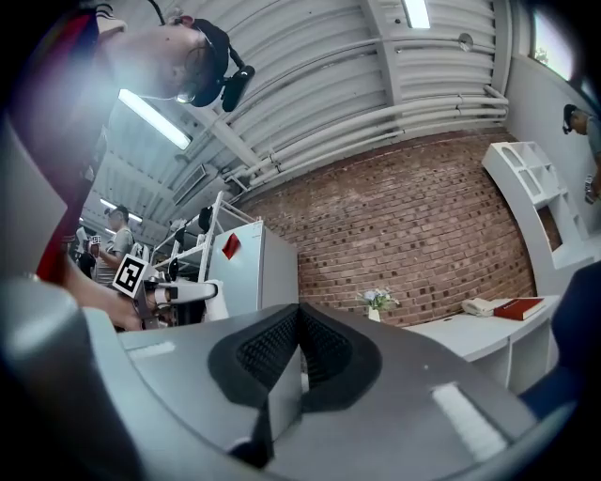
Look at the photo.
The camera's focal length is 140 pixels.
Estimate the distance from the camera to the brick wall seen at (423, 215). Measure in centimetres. The camera sees the brick wall seen at (423, 215) at a depth of 95.5 cm.
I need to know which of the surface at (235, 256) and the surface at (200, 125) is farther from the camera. Comparing the surface at (235, 256) with the surface at (200, 125), the object at greater depth is the surface at (200, 125).
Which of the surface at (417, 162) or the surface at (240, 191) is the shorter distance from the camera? Between the surface at (417, 162) and the surface at (240, 191), the one closer to the camera is the surface at (417, 162).
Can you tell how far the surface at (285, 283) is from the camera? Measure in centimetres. The surface at (285, 283) lies at roughly 100.8 cm from the camera.
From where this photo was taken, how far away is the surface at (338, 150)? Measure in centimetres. The distance from the camera to the surface at (338, 150) is 139.8 cm.
